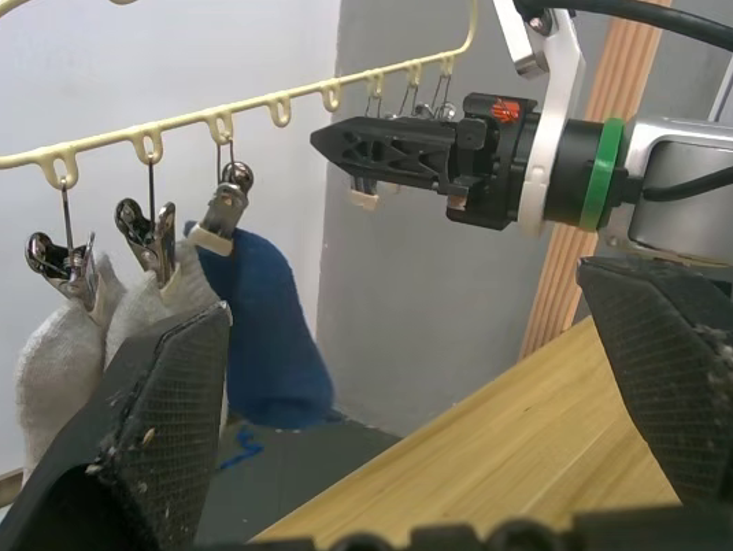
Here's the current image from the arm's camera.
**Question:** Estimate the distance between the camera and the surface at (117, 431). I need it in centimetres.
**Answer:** I'd say 6cm.

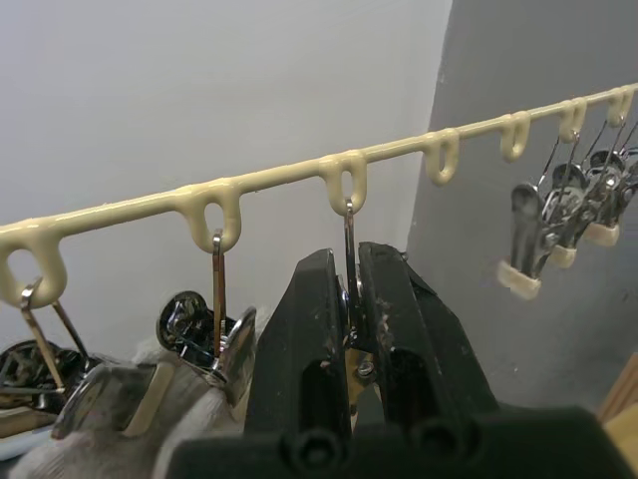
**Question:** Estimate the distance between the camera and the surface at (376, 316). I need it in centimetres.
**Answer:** I'd say 7cm.

